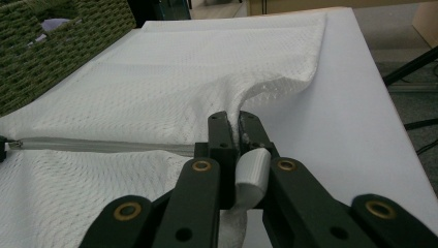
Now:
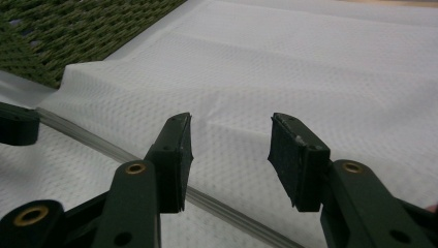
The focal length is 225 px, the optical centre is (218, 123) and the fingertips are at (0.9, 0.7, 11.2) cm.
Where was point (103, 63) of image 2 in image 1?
[42, 98]
